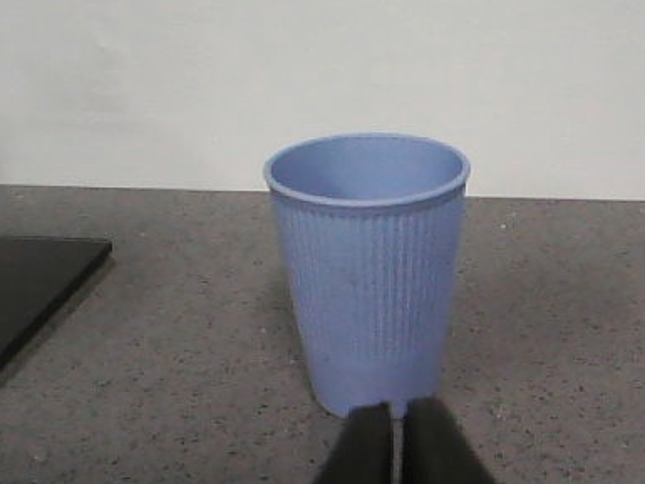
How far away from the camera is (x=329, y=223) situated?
298 mm

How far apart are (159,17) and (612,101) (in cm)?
30.4

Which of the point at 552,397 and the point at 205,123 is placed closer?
the point at 552,397

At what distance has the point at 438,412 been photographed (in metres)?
0.105

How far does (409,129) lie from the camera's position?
22.03 inches

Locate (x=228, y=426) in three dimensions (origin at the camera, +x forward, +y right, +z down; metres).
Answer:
(0.356, -0.040, 0.079)

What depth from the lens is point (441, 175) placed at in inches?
13.42

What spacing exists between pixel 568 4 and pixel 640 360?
0.242 metres

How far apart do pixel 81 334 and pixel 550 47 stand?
13.00 inches

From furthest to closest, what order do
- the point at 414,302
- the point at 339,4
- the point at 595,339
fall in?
the point at 339,4
the point at 595,339
the point at 414,302

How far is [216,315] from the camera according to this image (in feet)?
1.457

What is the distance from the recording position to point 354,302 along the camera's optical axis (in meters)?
0.314

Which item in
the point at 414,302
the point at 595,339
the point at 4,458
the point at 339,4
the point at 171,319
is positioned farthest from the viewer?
the point at 339,4

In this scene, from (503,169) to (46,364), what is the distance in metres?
0.316

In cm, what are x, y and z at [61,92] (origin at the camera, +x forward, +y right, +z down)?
(59.3, -18.0, -10.3)

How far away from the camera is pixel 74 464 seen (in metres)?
0.341

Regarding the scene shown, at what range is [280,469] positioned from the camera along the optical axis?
1.076ft

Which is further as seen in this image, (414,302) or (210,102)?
(210,102)

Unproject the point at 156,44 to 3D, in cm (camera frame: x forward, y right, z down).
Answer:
(56.6, -11.0, -13.2)

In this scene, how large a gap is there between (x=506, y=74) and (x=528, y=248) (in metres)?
0.121

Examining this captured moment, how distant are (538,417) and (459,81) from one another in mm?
266

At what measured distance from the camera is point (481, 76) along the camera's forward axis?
0.535 meters

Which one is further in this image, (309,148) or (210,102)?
(210,102)
